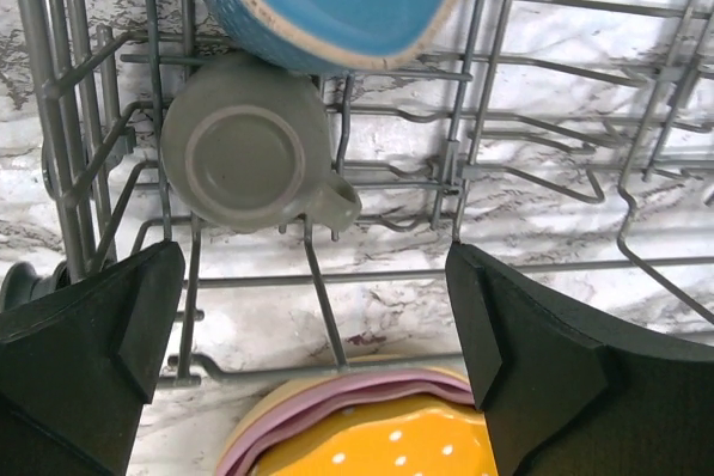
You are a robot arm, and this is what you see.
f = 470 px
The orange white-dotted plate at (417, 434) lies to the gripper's right.
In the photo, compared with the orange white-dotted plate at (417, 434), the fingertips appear higher.
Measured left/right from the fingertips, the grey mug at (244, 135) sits 0.023 m left.
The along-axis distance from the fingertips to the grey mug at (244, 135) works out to 0.033 m.
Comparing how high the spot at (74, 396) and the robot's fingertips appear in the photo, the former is lower.
